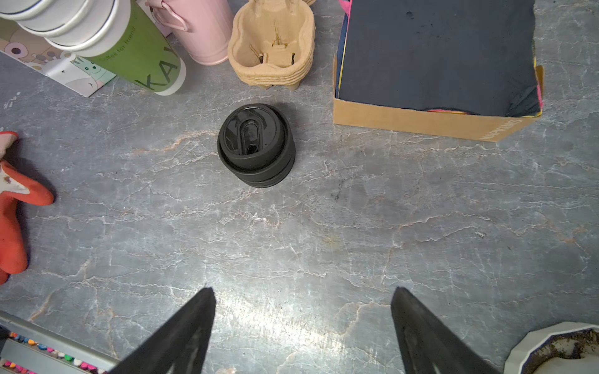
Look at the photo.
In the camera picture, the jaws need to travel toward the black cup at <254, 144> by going up.
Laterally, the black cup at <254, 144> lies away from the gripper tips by 5.5 centimeters to the left.
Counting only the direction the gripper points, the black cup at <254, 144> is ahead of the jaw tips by 16.9 centimeters.
